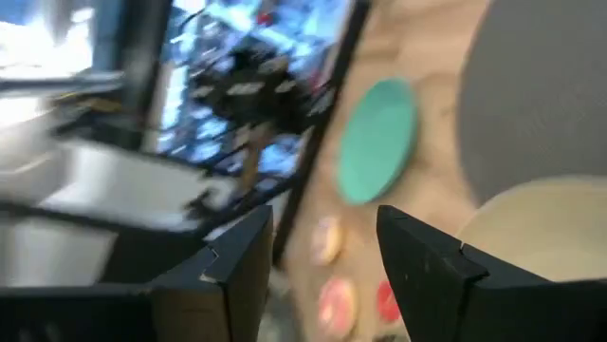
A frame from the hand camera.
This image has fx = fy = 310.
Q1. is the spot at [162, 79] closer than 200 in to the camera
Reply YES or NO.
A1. YES

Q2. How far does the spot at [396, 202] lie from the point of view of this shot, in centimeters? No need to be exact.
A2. 41

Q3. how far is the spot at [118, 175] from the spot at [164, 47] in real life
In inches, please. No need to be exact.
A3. 56

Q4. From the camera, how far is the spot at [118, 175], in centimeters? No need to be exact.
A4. 276

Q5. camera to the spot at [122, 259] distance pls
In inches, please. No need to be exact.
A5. 116

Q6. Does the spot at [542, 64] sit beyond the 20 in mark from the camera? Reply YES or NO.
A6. NO

